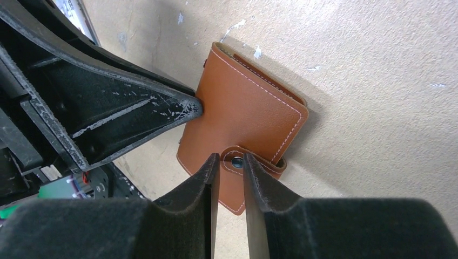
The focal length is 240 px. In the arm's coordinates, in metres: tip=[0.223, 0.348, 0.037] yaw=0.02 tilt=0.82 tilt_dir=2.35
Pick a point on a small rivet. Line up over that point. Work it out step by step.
Small rivet: pixel (237, 160)
Spot straight below the gripper: (237, 153)
Gap right in the picture ≈ 0.000 m
Gap up in the picture ≈ -0.005 m
Picture right, in the arm's axes = (cos(yaw), sin(yaw)) = (cos(0.02), sin(0.02)) = (1.000, 0.020)
Picture up, in the arm's axes = (-sin(yaw), cos(yaw)) = (-0.020, 1.000)
Move = gap right · picture right + gap up · picture up = 0.000 · (1.000, 0.020) + (-0.005) · (-0.020, 1.000) = (0.000, -0.005) m
Target = tip + move = (0.223, 0.348) + (0.000, -0.005) = (0.223, 0.343) m
Length of the move = √(0.000² + (-0.005)²) = 0.005 m
Lined up already (within 0.02 m)? 0.005 < 0.02, so yes
